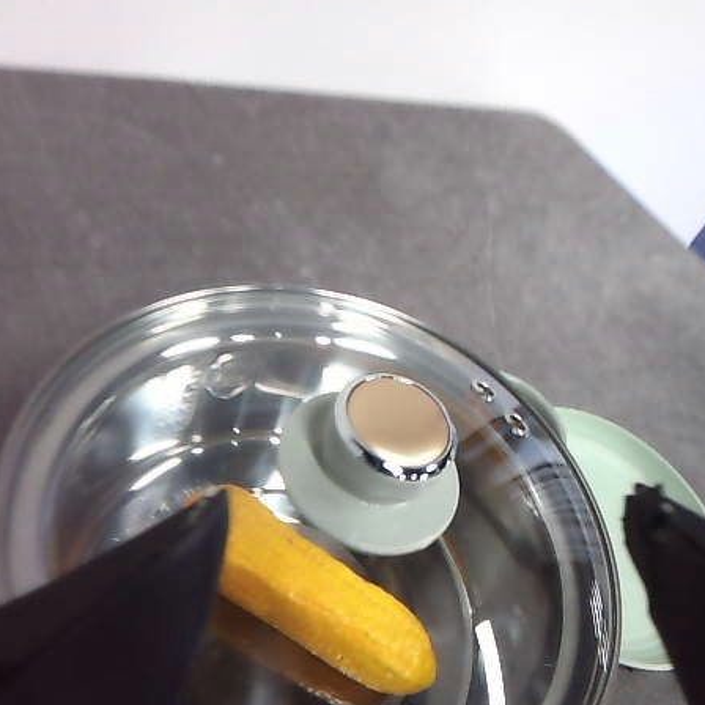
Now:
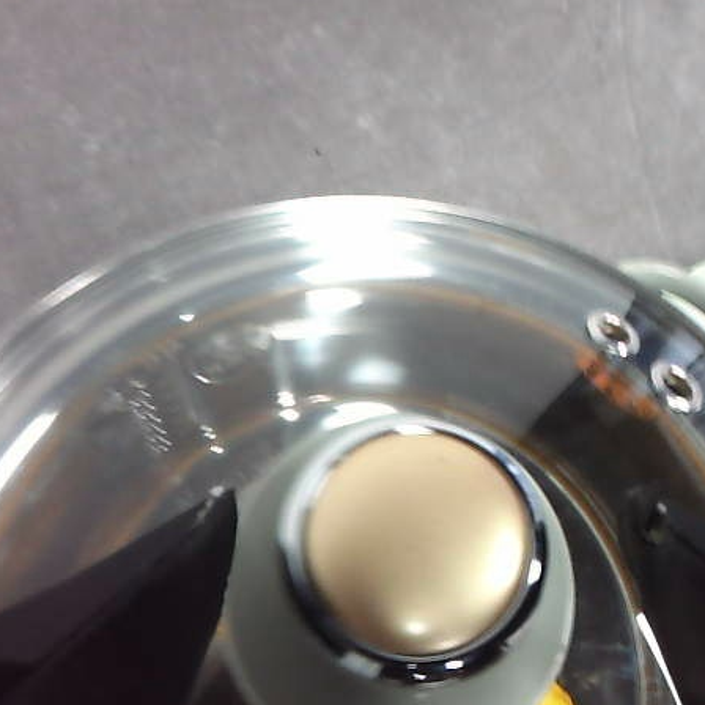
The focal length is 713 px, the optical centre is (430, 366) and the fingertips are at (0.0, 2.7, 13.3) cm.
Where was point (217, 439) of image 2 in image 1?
[203, 443]
